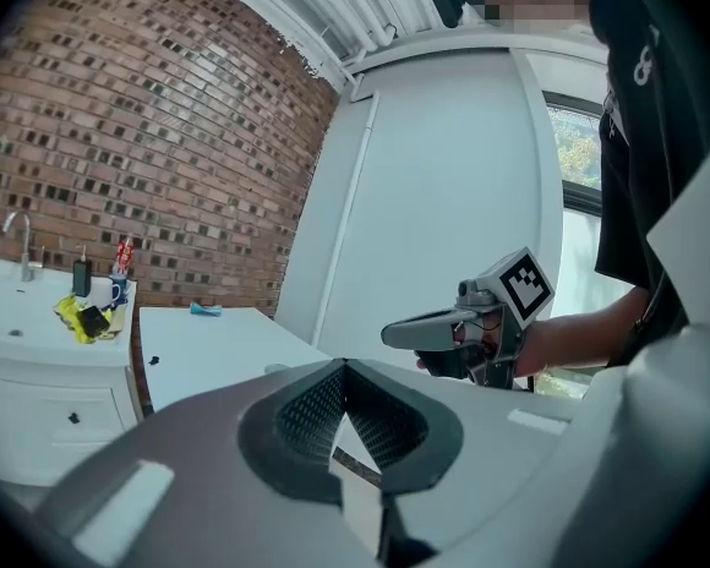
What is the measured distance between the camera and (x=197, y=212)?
66.5cm

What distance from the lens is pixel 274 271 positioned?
1.15 meters

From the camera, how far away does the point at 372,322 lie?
87.6 cm

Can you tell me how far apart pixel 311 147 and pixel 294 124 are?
0.20 metres

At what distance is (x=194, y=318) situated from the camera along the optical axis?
62.0cm

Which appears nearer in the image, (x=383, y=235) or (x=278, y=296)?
(x=383, y=235)

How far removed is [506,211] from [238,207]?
1.26 m

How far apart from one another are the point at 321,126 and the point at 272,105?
1.396 ft

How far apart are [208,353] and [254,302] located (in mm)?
635

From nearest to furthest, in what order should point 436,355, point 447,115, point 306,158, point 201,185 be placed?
point 436,355 < point 201,185 < point 447,115 < point 306,158

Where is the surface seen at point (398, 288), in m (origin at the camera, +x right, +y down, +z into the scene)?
(0.196, 0.020, 0.826)

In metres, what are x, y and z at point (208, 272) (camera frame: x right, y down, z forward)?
(-0.750, -0.049, 0.794)

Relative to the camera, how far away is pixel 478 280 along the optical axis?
0.684ft

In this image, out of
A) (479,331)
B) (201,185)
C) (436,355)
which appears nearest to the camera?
(479,331)

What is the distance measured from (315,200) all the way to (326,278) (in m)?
0.56

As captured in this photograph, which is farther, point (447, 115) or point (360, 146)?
point (360, 146)

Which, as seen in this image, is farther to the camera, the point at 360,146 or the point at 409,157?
the point at 360,146

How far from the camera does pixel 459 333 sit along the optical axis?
0.17m

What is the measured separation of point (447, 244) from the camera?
0.73m

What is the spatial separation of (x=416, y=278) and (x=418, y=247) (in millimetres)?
137

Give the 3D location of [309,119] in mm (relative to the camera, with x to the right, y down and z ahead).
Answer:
(-307, -1130, 972)

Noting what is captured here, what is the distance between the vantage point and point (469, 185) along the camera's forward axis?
68.2 centimetres

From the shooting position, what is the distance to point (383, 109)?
2.992 feet
